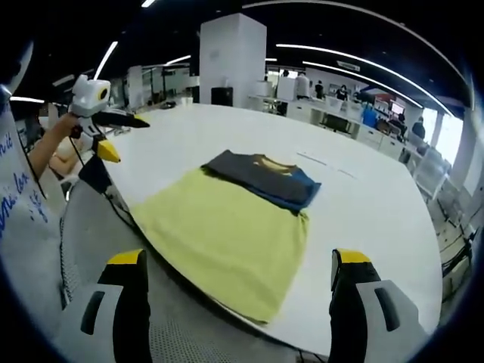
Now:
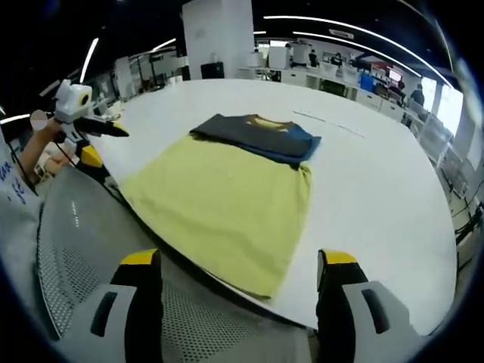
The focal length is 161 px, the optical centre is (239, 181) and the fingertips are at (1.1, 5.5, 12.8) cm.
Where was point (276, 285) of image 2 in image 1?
[273, 313]
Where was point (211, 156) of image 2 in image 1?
[219, 195]
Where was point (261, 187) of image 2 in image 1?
[264, 231]
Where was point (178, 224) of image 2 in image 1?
[189, 257]
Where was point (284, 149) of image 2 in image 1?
[287, 194]
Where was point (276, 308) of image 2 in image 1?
[271, 331]
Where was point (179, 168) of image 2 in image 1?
[190, 203]
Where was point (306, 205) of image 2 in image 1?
[303, 249]
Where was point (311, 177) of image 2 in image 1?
[308, 223]
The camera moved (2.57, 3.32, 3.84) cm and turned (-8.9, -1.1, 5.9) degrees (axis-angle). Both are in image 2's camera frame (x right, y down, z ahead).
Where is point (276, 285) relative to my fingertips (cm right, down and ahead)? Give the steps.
In image 1: (273, 313)
Lens distortion: too large to triangulate
Estimated depth ≈ 15.7 cm
Right of the camera ≈ 4.5 cm
Down from the camera ≈ 12.3 cm
Offset = (right, down, depth) − fingertips = (4.5, 12.3, 15.7) − (1.1, 5.5, 12.8) = (3.4, 6.8, 2.9) cm
Between the fingers? no
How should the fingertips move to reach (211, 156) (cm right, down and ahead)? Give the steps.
In image 1: (219, 195)
Lens distortion: small
Corrected for the turn = (219, 195) rotated by (8.9, 1.1, -5.9) degrees = (222, 172)
Shift in y = 172 − 156 = 16 px
Pixels from centre = 172 − 181 = -9 px
Depth = (focal length × move down − pixels from centre × move ahead) ÷ shift = (161 × 3.32 − (-9) × 3.84) ÷ 16 = (534.52 − (-34.56)) ÷ 16 = 569.08 ÷ 16 = 35.6 cm
Right of the camera = (x − centre x) × depth ÷ focal length = (211 − 239) × 35.6 ÷ 161 = -6.2 cm
Down from the camera = (y − centre y) × depth ÷ focal length = (156 − 181) × 35.6 ÷ 161 = -5.5 cm
Offset = (right, down, depth) − fingertips = (-6.2, -5.5, 35.6) − (1.1, 5.5, 12.8) = (-7.3, -11.0, 22.8) cm
Between the fingers? no
